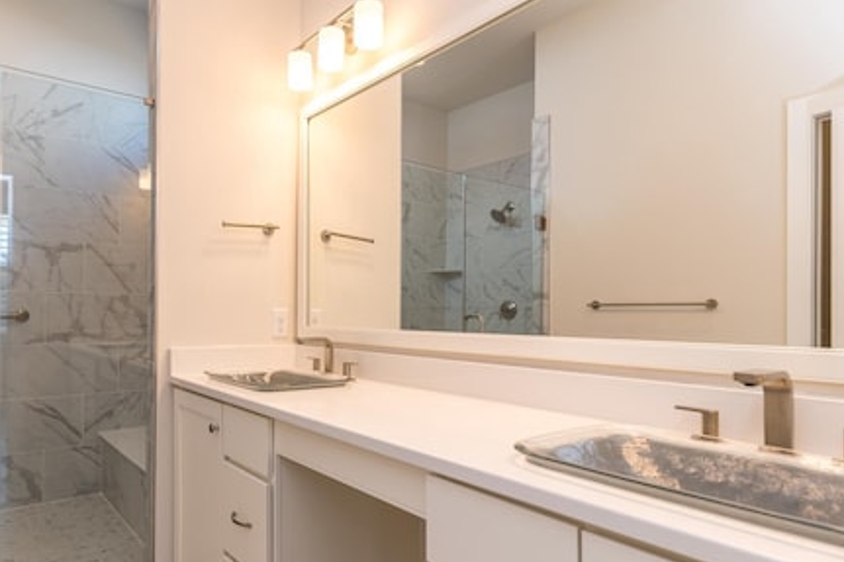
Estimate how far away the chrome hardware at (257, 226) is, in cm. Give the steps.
Edge pixels: (220, 225), (278, 230)
True size ≈ 23.5 cm
Size in the image = sqrt((278 - 220)^2 + (230 - 225)^2) = 58 px
Focal length ≈ 540 px
Distance from the camera = focal length * true size / size in the image = 540 * 23.5 / 58 = 218.8 cm
